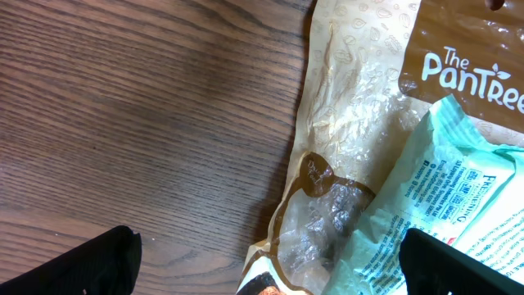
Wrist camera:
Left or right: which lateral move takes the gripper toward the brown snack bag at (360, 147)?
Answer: right
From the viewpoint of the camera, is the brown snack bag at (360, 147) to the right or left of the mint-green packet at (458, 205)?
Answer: left
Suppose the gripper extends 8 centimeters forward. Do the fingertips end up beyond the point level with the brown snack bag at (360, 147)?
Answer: Yes
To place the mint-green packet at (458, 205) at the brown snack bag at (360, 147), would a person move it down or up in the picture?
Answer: up
